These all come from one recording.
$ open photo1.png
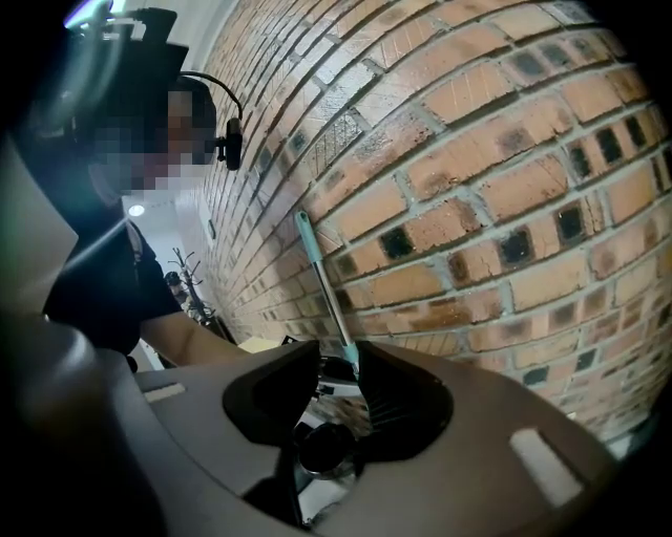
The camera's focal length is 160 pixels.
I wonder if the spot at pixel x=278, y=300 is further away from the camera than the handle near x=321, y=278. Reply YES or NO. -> YES
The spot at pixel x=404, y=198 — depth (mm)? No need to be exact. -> 185 millimetres
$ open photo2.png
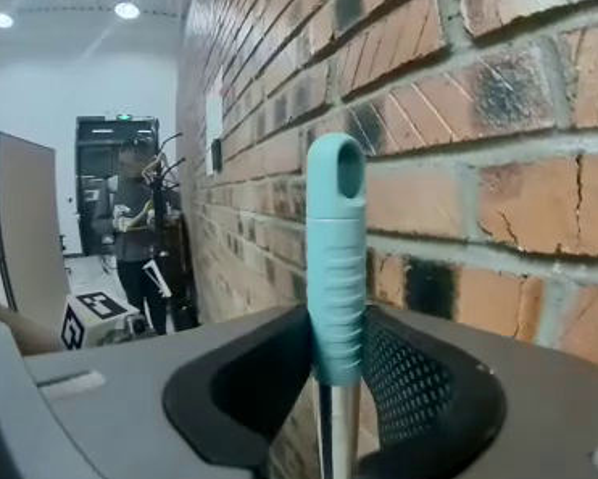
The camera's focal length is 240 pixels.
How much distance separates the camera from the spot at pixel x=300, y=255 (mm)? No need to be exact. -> 320 millimetres
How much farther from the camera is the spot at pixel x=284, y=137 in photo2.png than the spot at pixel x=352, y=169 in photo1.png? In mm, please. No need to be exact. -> 99 millimetres
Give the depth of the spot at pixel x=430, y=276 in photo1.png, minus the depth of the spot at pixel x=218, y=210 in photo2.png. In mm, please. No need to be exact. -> -600 millimetres
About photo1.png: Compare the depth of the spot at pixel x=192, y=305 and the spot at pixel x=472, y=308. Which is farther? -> the spot at pixel x=192, y=305
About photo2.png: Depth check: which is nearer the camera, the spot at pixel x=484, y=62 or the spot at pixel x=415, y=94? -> the spot at pixel x=484, y=62
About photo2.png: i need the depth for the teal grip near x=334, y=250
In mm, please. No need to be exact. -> 95 millimetres
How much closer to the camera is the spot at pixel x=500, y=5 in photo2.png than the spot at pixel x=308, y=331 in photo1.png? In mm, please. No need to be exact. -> 383 millimetres
